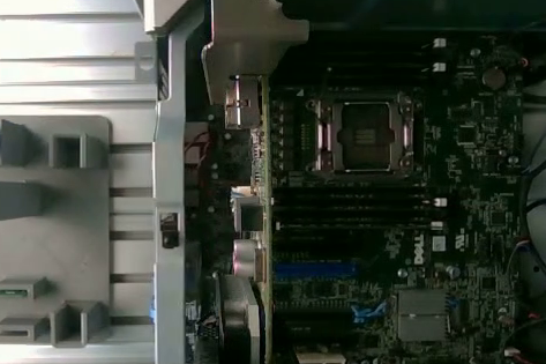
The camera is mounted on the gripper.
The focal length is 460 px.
Suppose a robot drags the CPU socket at (x=365, y=128) a little to the left. Relative to the image, is that toward the centre or away from the centre? Answer: toward the centre
Someone directly behind the camera, looking where it looks, wants to face the motherboard at (x=393, y=168). Should they turn left or right? Answer: right
Would the CPU socket at (x=365, y=128) appear on the right or left if this photo were shown mirrored? Answer: left
